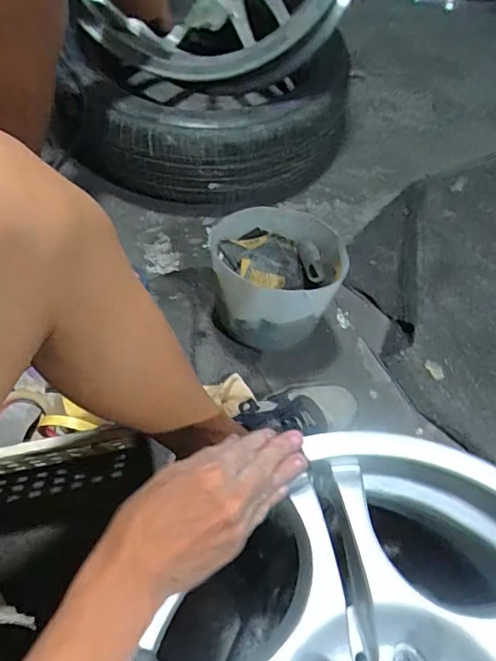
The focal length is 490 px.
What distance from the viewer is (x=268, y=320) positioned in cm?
64.3

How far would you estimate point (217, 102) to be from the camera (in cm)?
98.0

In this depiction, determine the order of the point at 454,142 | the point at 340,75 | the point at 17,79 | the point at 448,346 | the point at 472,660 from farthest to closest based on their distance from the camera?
the point at 454,142 > the point at 340,75 > the point at 448,346 > the point at 17,79 > the point at 472,660

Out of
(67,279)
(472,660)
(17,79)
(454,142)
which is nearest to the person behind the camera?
(67,279)

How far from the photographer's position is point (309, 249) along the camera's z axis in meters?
0.642

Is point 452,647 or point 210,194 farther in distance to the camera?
point 210,194

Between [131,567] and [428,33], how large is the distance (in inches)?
51.97

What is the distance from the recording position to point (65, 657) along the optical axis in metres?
0.259

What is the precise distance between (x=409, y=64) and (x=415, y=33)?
0.421 ft

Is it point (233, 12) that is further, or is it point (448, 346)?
point (233, 12)

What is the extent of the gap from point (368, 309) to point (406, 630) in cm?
46.2

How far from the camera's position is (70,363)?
32.7 cm

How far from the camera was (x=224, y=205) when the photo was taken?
0.848 meters

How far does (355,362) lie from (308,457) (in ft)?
1.053

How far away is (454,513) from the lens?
1.482 feet

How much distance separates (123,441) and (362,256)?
482 millimetres

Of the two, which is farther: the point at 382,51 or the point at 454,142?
the point at 382,51

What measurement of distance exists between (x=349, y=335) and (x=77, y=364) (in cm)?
49.2

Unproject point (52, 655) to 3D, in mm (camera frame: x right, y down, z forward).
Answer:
(-104, 173, 259)

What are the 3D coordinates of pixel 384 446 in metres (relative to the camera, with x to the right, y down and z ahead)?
(0.121, 0.103, 0.432)

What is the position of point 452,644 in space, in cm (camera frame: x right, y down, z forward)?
(15.9, 24.4, 37.8)

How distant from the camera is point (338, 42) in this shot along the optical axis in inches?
33.63

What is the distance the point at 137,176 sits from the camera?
2.615 feet
